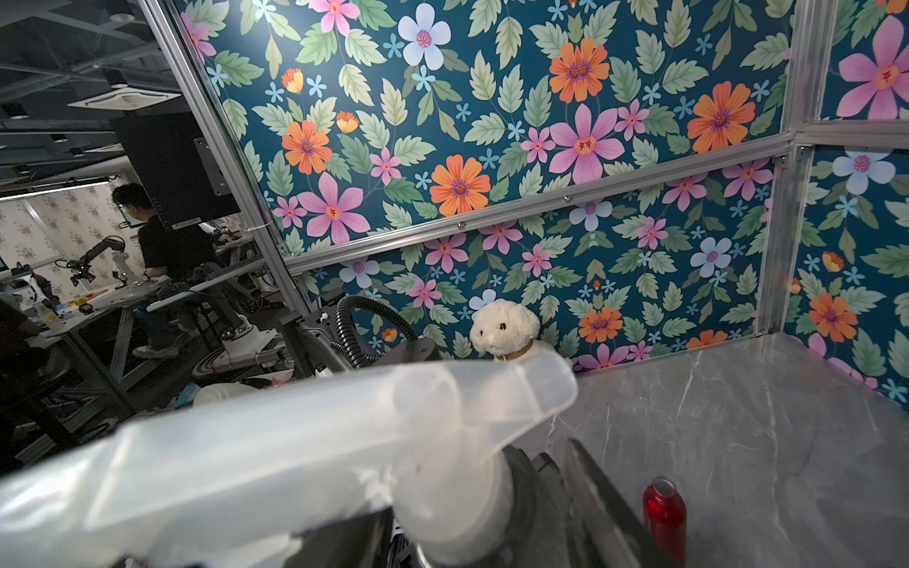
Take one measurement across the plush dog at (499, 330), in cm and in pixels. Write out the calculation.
Real span: about 15.2 cm
Edges: (470, 337), (539, 322)
Apparent span = sqrt((539 - 470)^2 + (337 - 322)^2) = 71 px
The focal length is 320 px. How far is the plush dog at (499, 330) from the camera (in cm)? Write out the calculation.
Depth = focal length * real span / apparent span = 320 * 15.2 / 71 = 68.5 cm
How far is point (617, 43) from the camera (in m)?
0.546
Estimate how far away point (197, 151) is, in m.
0.660
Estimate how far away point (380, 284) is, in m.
0.708
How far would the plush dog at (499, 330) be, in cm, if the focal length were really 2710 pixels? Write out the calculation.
Depth = focal length * real span / apparent span = 2710 * 15.2 / 71 = 580.2 cm
